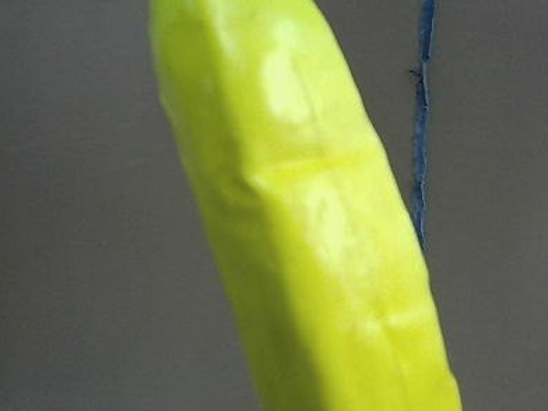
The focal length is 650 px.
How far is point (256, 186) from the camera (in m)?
0.114
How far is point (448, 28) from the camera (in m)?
0.363
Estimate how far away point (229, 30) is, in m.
0.117
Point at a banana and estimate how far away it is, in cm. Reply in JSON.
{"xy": [306, 224], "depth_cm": 11.3}
